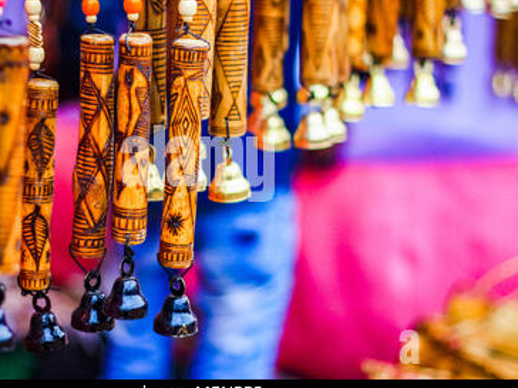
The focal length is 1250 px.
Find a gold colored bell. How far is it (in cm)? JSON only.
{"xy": [229, 182], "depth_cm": 66.8}
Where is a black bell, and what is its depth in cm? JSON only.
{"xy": [91, 310], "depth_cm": 63.4}
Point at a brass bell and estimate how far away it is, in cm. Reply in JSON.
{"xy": [177, 313], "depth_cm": 62.6}
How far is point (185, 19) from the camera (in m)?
0.61
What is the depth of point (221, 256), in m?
0.84
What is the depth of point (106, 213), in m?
0.62
